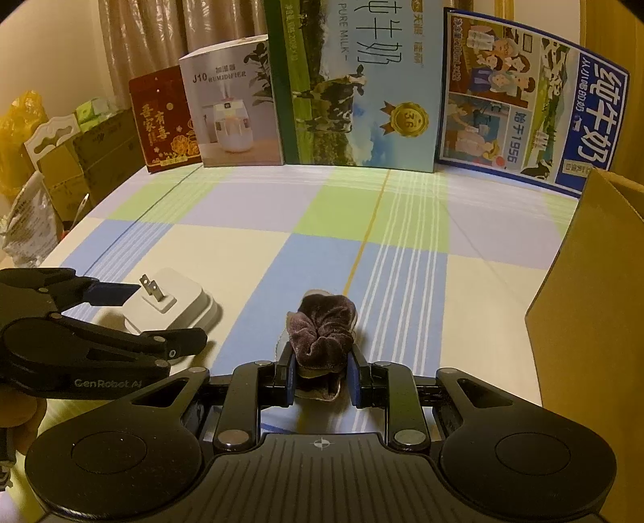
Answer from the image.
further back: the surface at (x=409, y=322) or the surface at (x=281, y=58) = surface at (x=281, y=58)
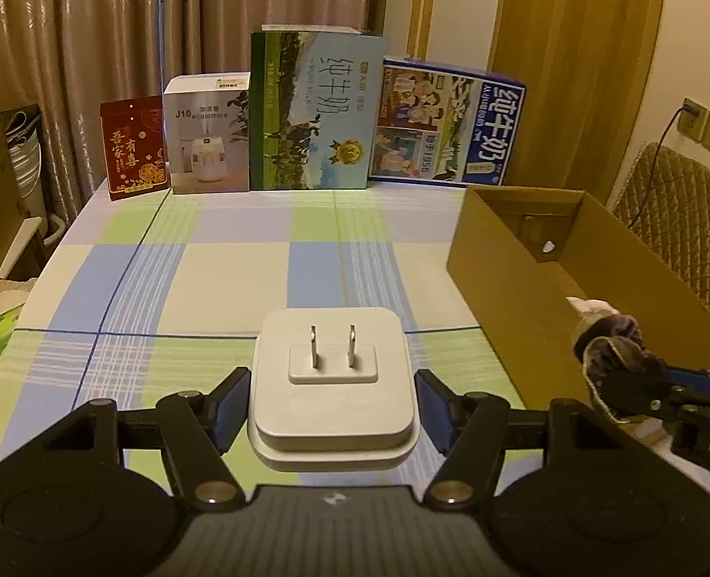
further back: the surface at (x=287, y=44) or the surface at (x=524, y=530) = surface at (x=287, y=44)
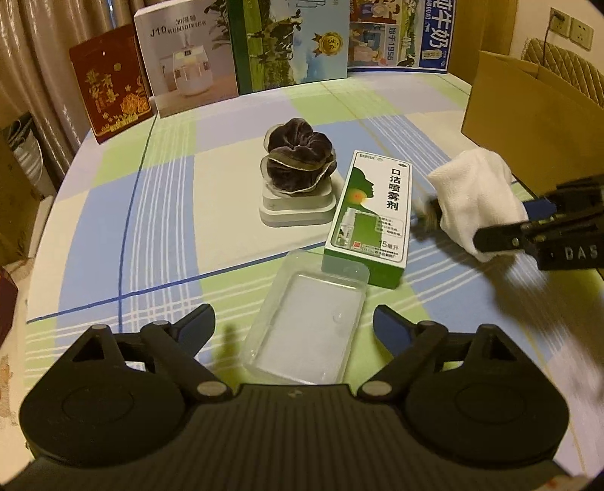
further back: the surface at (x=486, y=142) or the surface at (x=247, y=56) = surface at (x=247, y=56)
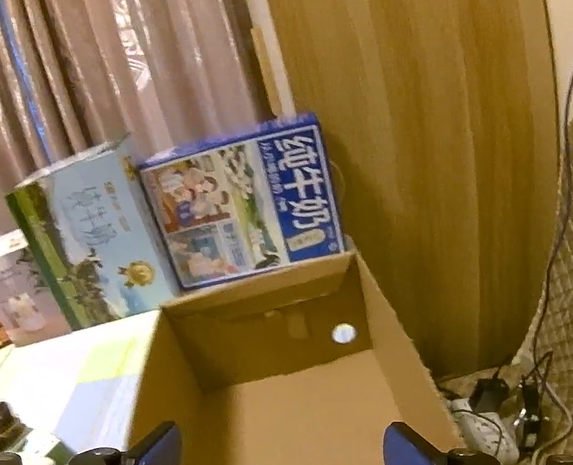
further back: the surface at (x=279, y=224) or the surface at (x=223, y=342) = surface at (x=279, y=224)
